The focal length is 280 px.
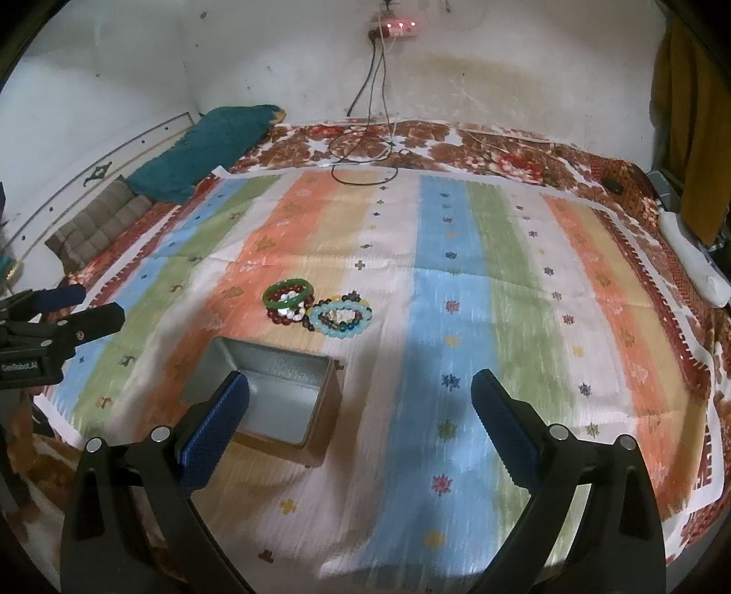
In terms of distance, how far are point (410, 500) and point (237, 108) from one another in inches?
51.77

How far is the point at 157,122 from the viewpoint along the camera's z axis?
0.765 meters

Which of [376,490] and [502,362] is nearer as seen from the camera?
[376,490]

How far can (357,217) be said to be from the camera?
531mm

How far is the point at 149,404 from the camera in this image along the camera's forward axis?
25.8cm

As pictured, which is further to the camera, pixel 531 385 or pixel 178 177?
pixel 178 177

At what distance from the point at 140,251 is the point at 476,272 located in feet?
2.422

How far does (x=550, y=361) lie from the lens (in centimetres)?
29.4

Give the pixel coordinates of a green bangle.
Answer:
(288,295)

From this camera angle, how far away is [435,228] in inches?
19.46

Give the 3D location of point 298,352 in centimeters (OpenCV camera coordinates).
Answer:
(-6.1, 5.0, 25.2)

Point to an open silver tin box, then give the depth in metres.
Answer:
(270,398), 0.279 metres

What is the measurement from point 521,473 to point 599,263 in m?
0.572

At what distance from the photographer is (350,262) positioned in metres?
0.434

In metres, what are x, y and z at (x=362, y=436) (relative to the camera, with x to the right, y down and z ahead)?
(-0.002, 0.131, 0.246)

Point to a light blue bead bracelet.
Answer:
(341, 320)

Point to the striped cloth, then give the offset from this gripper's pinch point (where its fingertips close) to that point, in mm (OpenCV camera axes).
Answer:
(526,274), offset (262, -76, 275)

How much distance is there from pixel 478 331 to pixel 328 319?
0.193m

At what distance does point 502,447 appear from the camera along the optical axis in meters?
0.077

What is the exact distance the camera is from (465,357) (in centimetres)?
31.1

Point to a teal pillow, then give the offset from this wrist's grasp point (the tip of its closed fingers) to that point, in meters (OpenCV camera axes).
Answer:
[206,151], offset (-0.535, -0.535, 0.615)

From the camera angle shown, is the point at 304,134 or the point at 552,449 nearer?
the point at 552,449
